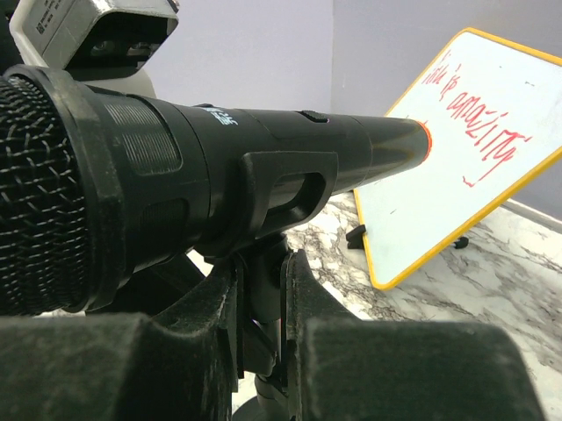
distant one of the surface at (59, 130), the surface at (383, 105) = The surface at (383, 105).
real distance the surface at (266, 269) to the surface at (240, 278) = 0.028 metres.
the surface at (360, 63) range from camera = 0.733 metres.
direct distance the surface at (121, 189)–the surface at (383, 105) = 0.729 metres.
camera depth of the surface at (121, 189) = 0.075 metres.
the surface at (75, 98) → the surface at (360, 63) length = 0.752 metres.
nearer the camera, the surface at (240, 278) or the surface at (266, 269) = The surface at (240, 278).
